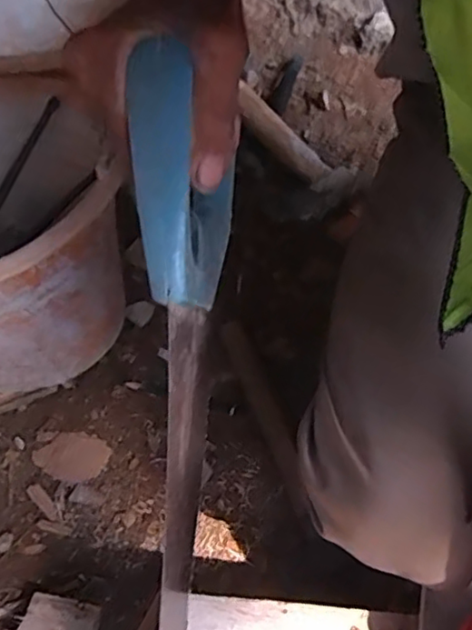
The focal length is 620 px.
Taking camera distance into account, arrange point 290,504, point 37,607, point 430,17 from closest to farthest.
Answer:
point 430,17 → point 37,607 → point 290,504

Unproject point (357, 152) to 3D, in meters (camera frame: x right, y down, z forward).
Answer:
(0.173, -0.226, 0.891)

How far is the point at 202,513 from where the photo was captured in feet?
1.859

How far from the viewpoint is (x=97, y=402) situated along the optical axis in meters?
0.652

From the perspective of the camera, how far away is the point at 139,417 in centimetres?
63.3

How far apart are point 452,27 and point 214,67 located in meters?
0.124

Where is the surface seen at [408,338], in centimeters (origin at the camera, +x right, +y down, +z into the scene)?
(10.1, 1.4, 35.4)

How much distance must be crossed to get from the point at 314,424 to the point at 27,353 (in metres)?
0.320

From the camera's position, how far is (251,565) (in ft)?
1.742

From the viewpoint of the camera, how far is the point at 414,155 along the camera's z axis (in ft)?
1.340

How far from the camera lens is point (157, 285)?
0.993ft

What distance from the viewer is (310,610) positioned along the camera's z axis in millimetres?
379

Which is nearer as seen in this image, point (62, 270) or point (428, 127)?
point (428, 127)

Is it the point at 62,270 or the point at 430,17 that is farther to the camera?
the point at 62,270

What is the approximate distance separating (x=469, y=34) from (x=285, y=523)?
1.463 feet

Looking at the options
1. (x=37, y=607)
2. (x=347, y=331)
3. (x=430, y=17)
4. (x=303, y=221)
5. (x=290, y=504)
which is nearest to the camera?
(x=430, y=17)

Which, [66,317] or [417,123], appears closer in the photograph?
[417,123]

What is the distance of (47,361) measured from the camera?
609 millimetres

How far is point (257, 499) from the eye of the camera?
0.569m

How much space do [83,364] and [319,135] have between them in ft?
1.625

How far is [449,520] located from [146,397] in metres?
0.397

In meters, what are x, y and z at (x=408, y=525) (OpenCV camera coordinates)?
(0.094, 0.115, 0.320)

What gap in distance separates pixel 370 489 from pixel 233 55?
230 mm
